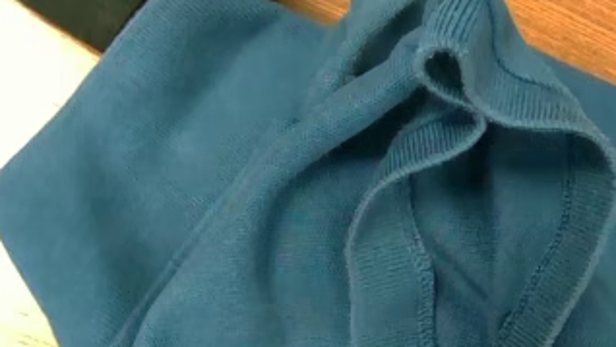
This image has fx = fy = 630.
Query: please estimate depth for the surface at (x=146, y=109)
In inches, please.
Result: 9.3 inches
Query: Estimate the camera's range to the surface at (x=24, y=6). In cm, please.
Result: 25.7 centimetres
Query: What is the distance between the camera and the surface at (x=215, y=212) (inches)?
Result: 9.3 inches
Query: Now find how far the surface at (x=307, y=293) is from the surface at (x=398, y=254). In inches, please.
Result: 1.4 inches
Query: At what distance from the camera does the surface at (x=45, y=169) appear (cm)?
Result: 23.1 centimetres
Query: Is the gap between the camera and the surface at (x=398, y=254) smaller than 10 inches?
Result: yep
